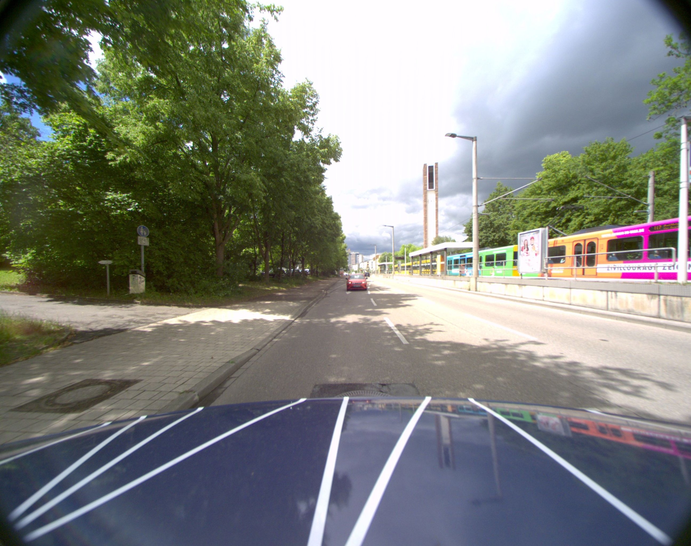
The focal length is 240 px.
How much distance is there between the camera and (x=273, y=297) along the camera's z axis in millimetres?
15211

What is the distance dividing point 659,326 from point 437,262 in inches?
642

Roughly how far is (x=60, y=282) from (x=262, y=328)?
1075 cm

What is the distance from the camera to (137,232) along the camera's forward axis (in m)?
8.90

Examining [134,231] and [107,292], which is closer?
[134,231]

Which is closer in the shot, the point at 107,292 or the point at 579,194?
the point at 107,292

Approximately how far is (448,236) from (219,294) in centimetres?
5330

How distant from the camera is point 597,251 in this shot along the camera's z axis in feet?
42.6

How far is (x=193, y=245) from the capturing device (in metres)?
11.8

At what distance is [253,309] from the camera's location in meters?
10.2

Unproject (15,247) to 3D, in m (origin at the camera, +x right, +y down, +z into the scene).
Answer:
(-14.39, -1.24, 10.52)

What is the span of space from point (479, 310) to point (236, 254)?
23.9m

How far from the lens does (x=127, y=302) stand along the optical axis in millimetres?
8908

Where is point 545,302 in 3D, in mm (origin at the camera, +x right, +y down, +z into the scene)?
(7850, 1046, 9578)

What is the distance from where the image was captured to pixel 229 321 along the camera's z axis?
7.91 meters

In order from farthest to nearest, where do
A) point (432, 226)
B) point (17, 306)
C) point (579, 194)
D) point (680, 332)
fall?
point (432, 226) > point (579, 194) > point (17, 306) > point (680, 332)

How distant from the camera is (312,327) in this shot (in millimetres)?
7632

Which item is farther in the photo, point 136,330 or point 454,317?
point 454,317

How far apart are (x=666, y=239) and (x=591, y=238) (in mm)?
2755

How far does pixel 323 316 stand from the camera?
935 cm

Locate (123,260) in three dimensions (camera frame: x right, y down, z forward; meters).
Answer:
(-8.27, -0.55, 8.97)

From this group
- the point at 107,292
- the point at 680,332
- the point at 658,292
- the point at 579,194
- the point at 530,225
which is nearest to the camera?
the point at 680,332

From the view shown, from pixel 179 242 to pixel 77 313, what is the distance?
4.38m
